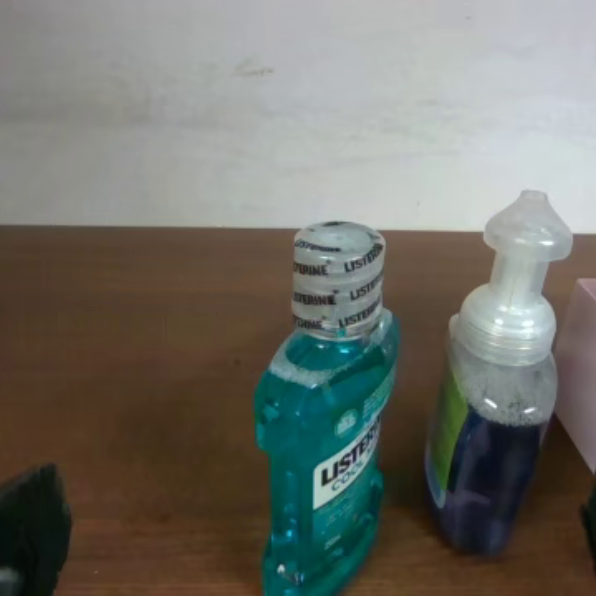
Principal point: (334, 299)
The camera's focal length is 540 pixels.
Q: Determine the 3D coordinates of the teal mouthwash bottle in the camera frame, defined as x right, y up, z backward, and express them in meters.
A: -0.003, -0.029, -0.181
